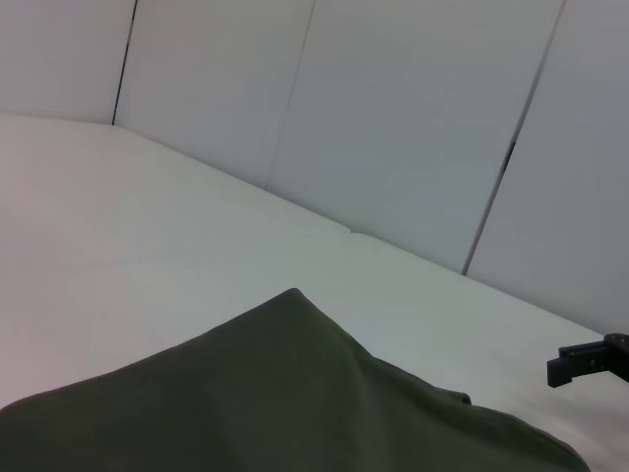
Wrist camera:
Estimate how far from the lens the shirt at (286, 409) is.
(a) 39.5 cm
(b) 20.0 cm
(c) 14.2 cm
(d) 28.1 cm

a

What's the camera depth reading for point (356, 307)?
(a) 62.5 cm
(b) 34.8 cm

a

Distance from the shirt at (286, 409) to point (71, 40)?
(a) 48.5 cm
(b) 299.1 cm
(c) 88.9 cm
(d) 163.1 cm

c

